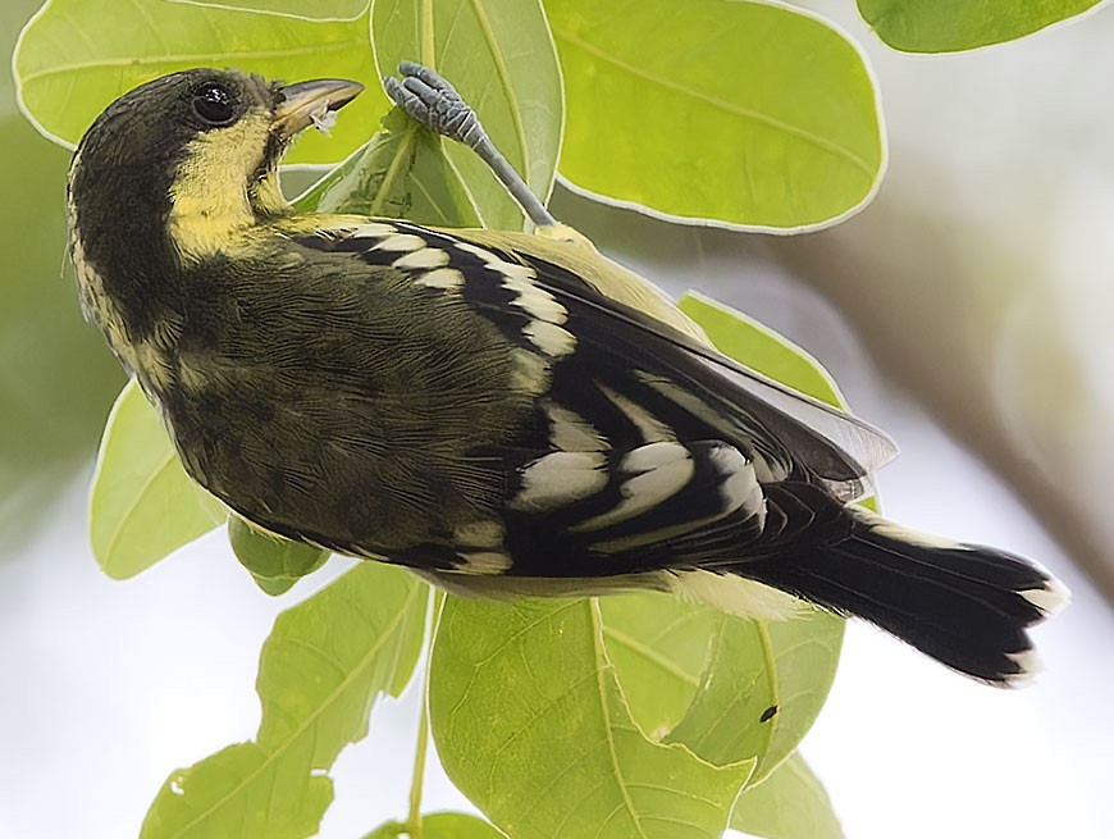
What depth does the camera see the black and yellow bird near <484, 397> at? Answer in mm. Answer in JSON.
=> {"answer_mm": 232}
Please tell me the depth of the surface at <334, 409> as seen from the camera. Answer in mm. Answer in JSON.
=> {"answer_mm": 233}
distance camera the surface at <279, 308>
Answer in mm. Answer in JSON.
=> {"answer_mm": 240}
